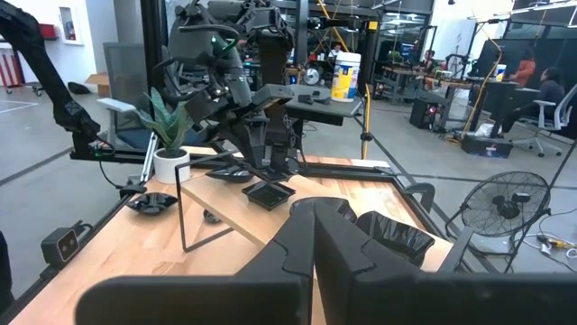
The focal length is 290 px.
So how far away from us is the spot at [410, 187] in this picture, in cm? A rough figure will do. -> Approximately 83 centimetres.
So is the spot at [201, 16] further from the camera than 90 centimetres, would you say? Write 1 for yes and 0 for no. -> 0
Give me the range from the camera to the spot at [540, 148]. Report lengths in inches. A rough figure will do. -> Approximately 152 inches.
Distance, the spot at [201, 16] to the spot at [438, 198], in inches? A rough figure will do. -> Approximately 106 inches.
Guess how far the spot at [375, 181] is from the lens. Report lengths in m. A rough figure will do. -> Approximately 0.92 metres.
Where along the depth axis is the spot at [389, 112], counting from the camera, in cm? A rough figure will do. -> Approximately 564 centimetres.
